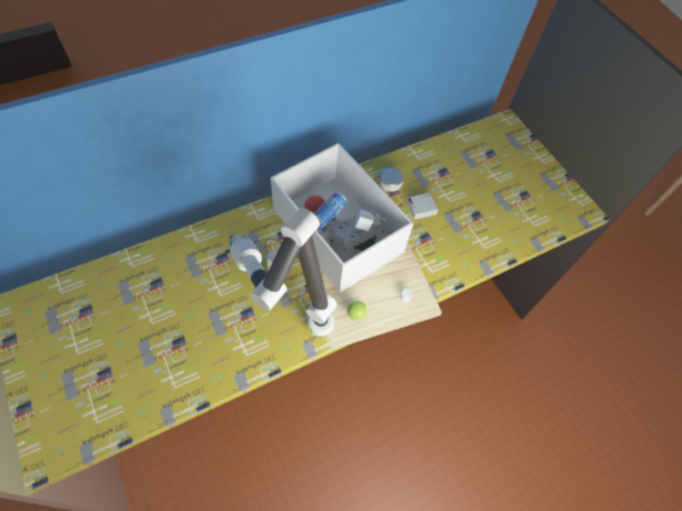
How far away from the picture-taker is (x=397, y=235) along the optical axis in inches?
60.06

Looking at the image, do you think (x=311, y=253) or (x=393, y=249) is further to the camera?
(x=393, y=249)

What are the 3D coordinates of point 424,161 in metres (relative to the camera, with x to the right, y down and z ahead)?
(0.305, -0.346, 1.878)

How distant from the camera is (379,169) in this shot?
184.5 centimetres

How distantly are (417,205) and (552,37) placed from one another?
2.380ft

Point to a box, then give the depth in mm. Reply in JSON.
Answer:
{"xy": [421, 205], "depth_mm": 1741}

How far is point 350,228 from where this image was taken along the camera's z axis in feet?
5.169

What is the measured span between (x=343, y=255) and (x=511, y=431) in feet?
4.084

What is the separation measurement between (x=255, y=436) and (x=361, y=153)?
1273 millimetres

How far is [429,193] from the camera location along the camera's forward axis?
176.8cm

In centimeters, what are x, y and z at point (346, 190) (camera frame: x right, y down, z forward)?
(1.9, -22.8, 178.6)

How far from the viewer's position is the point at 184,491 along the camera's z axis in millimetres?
2072

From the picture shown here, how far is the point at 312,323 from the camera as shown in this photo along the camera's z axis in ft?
4.903

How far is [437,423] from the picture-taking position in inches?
89.26

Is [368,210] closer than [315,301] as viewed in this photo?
No

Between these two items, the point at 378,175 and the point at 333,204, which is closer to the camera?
the point at 333,204

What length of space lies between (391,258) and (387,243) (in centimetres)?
13.9

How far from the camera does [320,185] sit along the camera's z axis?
178.6 centimetres

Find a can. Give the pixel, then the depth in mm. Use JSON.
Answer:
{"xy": [390, 179], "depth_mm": 1782}
